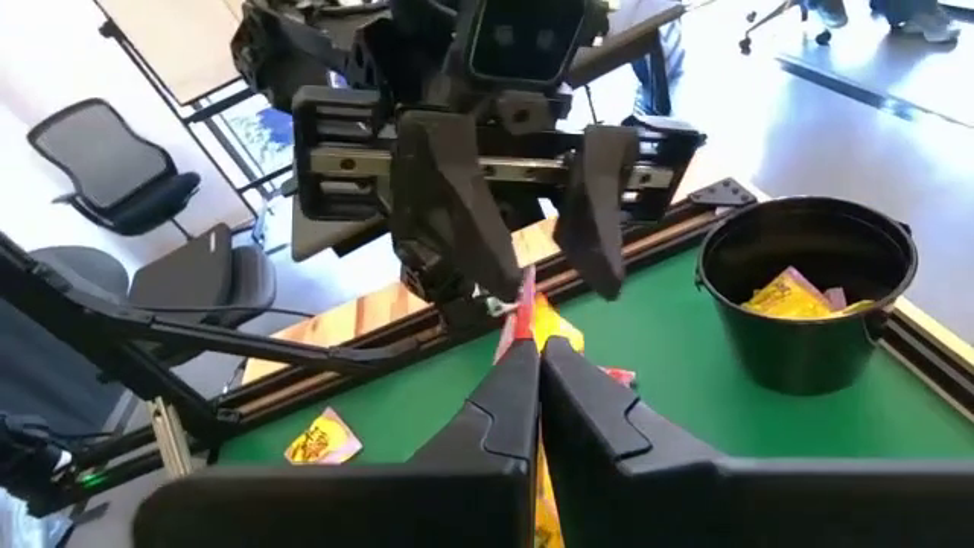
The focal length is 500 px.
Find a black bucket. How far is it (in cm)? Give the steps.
Position in the image: (827, 236)
Edge pixels: (748, 370), (840, 201)
Apparent size = √((840 - 748)² + (370 - 201)²) = 192 px
True size ≈ 16.1 cm
Distance from the camera = focal length · true size / apparent size = 500 · 16.1 / 192 = 41.9 cm
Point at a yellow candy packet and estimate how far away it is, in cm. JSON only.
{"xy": [326, 443], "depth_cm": 56.0}
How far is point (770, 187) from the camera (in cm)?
198.5
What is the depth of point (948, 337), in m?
0.401
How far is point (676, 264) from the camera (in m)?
0.595
